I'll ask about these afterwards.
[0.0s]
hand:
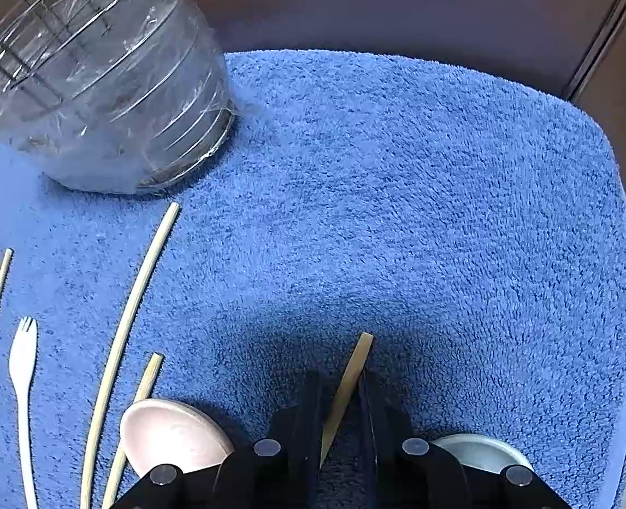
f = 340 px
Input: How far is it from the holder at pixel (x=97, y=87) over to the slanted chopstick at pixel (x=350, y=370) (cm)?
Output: 14 centimeters
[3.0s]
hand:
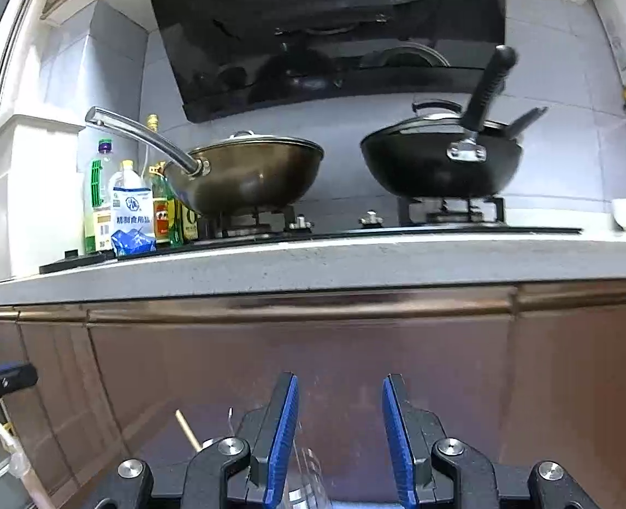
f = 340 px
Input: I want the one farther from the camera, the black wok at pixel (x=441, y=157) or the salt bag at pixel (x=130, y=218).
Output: the salt bag
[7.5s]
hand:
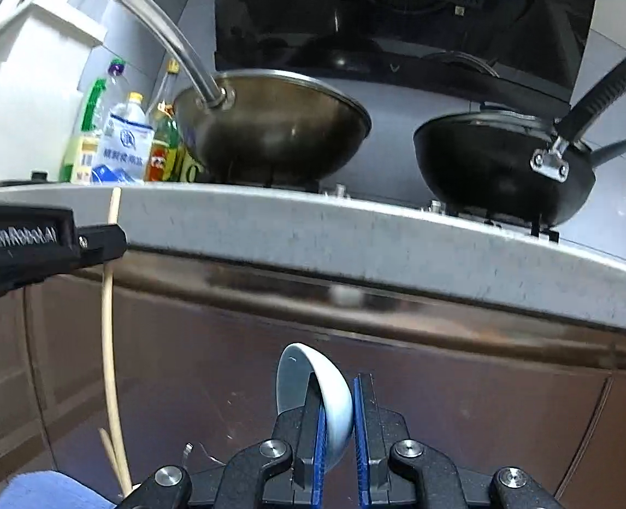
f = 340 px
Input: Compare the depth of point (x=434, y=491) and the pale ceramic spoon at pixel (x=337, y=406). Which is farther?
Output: the pale ceramic spoon at pixel (x=337, y=406)
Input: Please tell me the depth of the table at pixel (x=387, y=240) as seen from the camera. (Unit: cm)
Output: 19 centimeters
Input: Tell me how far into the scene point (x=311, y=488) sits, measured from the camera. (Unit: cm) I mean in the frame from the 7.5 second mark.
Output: 7 centimeters
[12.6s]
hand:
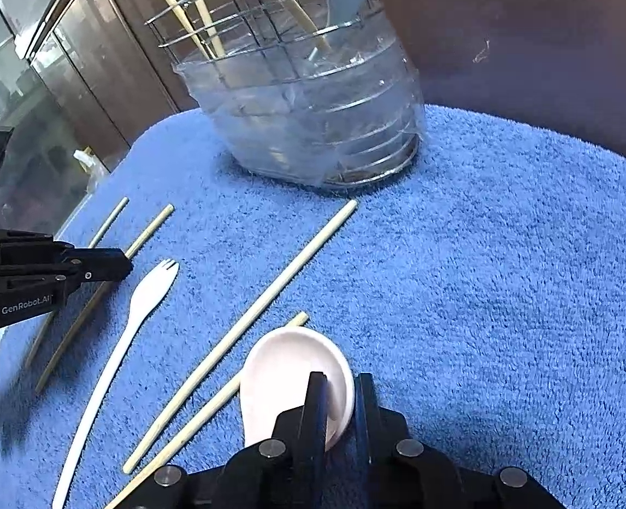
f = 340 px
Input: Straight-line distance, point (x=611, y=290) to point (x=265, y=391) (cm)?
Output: 16 centimeters
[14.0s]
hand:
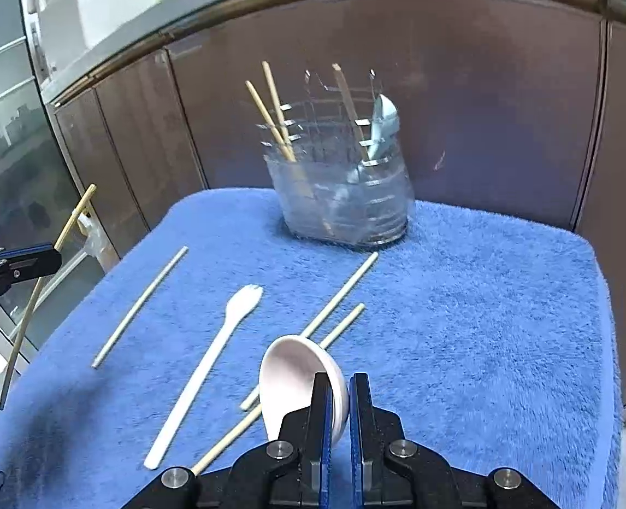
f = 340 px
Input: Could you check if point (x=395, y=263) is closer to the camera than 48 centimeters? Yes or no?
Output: yes
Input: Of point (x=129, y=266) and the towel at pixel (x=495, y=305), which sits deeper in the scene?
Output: point (x=129, y=266)
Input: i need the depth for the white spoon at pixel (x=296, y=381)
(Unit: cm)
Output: 12 centimeters
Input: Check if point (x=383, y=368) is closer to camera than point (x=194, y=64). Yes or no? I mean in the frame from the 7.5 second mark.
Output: yes
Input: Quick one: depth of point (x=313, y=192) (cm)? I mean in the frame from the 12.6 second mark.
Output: 21 centimeters
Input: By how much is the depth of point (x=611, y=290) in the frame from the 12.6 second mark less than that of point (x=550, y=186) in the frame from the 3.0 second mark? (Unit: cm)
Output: 66 centimeters
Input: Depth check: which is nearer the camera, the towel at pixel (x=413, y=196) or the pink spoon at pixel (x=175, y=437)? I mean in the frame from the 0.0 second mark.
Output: the pink spoon
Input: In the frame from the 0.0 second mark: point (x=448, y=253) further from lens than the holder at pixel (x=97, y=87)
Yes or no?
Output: yes
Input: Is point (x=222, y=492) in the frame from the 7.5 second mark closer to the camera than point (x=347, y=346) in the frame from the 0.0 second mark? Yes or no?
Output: yes
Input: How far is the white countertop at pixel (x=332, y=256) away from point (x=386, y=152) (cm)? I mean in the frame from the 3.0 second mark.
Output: 31 centimeters
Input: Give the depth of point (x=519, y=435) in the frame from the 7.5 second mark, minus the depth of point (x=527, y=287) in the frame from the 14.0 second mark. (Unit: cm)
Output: -7 centimeters
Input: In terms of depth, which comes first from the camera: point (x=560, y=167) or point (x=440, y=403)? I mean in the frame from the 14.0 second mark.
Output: point (x=440, y=403)
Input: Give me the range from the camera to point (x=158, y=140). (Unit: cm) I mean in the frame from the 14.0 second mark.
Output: 55 centimeters
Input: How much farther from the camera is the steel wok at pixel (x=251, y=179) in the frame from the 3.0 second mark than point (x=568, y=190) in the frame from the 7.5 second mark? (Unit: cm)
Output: 21 centimeters
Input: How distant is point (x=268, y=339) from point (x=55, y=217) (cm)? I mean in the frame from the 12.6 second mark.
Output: 116 centimeters
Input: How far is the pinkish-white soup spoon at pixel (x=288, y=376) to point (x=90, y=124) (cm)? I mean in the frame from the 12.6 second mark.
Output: 79 centimeters
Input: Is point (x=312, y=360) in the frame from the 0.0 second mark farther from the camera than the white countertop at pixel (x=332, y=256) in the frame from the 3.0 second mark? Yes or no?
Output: no
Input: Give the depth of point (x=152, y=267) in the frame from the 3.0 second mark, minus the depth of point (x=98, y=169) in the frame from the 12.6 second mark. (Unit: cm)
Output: -46 centimeters
